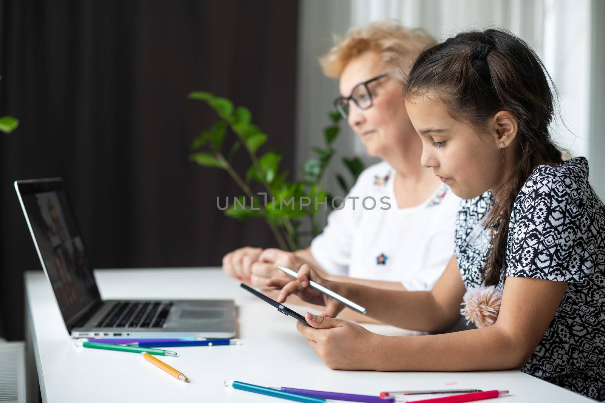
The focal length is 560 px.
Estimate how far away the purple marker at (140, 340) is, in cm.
91.3
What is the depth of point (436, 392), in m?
0.690
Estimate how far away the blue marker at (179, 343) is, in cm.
90.5
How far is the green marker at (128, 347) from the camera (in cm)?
87.3
